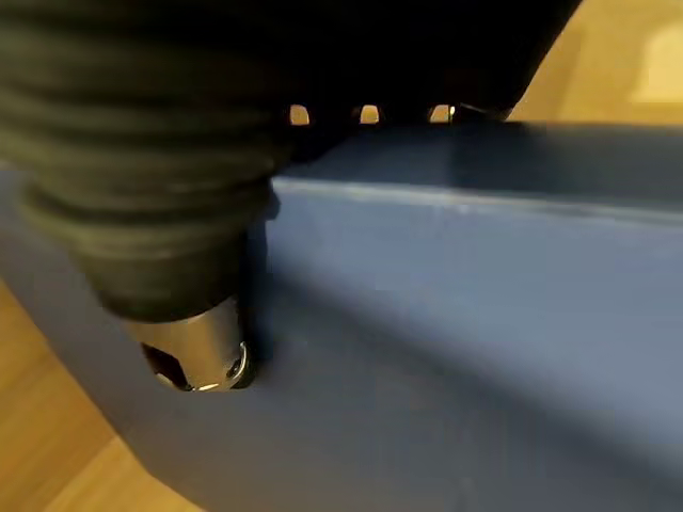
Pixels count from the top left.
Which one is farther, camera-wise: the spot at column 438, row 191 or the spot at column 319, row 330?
spot at column 319, row 330

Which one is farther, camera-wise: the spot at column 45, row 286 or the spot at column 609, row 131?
spot at column 45, row 286

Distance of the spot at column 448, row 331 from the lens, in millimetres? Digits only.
67

